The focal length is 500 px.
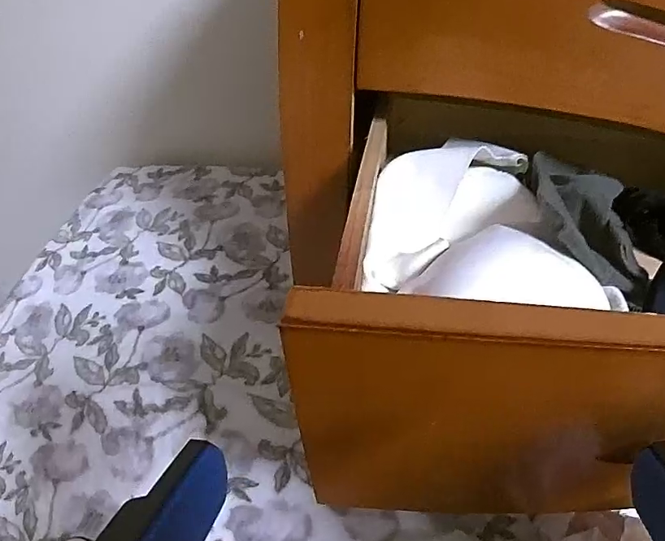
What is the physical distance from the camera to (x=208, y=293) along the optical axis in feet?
1.819

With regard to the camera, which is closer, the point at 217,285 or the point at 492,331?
the point at 492,331

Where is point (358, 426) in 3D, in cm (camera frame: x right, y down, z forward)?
(0.9, 6.2, 19.3)

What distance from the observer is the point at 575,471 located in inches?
7.89

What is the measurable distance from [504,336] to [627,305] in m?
0.173

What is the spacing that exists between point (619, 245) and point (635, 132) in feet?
0.613

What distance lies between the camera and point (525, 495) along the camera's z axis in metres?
0.221

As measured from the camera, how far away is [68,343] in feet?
1.656

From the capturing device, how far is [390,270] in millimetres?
263

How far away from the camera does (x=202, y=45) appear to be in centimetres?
66.9

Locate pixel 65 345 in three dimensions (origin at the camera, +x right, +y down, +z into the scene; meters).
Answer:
(-0.305, 0.077, 0.501)

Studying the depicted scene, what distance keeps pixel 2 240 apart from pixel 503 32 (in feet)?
3.835

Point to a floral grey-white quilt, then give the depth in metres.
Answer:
(102, 363), 0.481 metres

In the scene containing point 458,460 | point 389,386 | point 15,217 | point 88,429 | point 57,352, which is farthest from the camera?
point 15,217

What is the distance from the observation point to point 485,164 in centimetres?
32.8

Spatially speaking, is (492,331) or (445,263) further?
(445,263)

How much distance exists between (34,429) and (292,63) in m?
0.413

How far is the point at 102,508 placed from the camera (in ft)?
1.187
